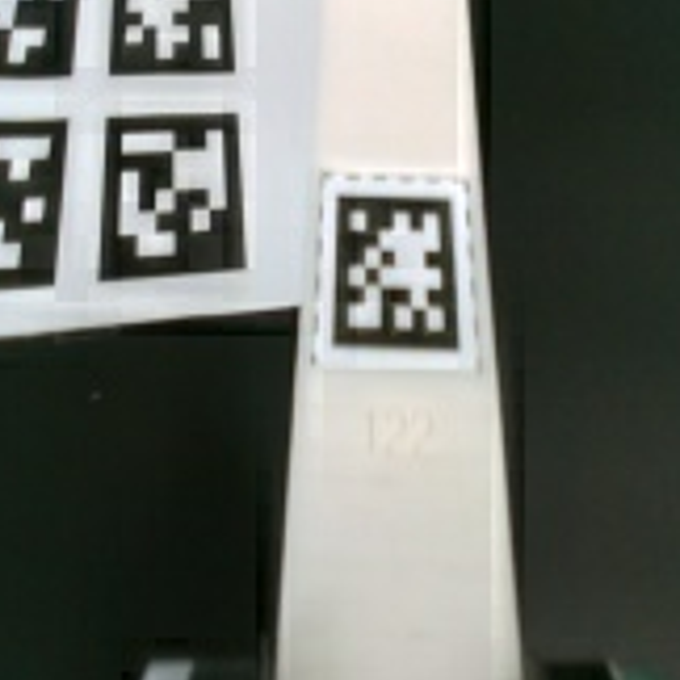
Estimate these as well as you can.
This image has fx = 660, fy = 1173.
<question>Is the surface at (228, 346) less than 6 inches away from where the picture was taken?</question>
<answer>Nope</answer>
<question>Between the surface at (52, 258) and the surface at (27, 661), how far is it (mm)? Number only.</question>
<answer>82</answer>
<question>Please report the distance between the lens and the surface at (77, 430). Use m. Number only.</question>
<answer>0.200</answer>
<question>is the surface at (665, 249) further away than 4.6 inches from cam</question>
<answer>Yep</answer>
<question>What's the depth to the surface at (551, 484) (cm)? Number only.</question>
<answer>20.6</answer>
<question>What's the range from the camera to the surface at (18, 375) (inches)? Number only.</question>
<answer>8.1</answer>
